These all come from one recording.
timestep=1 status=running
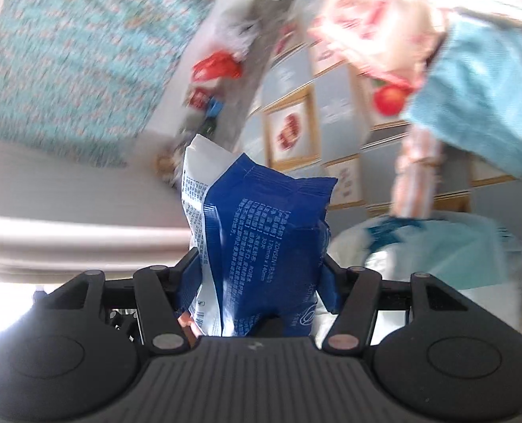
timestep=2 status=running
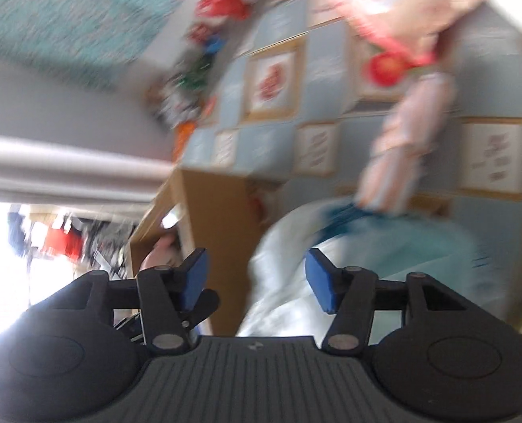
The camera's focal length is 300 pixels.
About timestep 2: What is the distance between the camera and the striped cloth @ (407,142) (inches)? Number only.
9.4
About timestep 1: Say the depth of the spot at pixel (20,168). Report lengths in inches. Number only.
57.1
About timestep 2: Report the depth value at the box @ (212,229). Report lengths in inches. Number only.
15.7
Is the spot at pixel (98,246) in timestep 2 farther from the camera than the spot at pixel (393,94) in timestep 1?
Yes
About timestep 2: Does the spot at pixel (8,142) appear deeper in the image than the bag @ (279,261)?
Yes
